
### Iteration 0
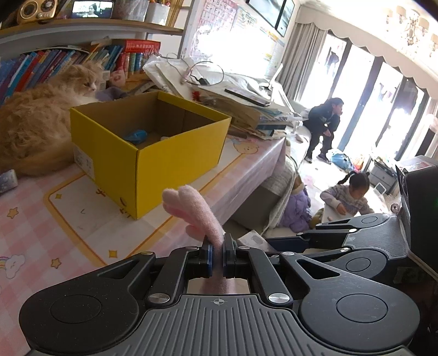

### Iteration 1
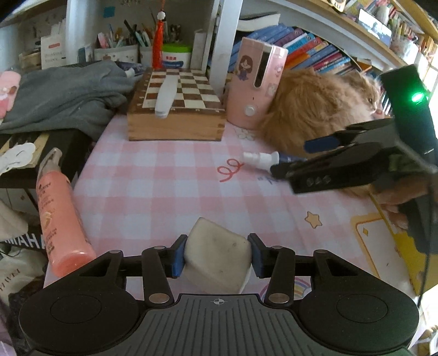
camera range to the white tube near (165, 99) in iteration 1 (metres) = 0.3
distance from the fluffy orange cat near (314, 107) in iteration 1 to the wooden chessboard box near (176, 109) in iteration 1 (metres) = 0.2
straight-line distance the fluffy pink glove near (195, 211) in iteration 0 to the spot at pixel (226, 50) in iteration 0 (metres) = 2.0
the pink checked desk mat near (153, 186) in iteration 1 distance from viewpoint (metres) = 0.2
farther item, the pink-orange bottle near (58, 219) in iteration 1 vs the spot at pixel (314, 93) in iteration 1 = spot at pixel (314, 93) in iteration 1
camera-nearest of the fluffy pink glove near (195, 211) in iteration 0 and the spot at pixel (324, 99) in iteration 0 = fluffy pink glove near (195, 211) in iteration 0
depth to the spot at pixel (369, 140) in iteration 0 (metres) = 3.1
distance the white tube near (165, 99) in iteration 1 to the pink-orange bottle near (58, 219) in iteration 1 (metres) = 0.2
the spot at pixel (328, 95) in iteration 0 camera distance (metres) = 3.2
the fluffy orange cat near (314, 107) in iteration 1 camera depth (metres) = 0.3
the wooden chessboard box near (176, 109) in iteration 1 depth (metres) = 0.3
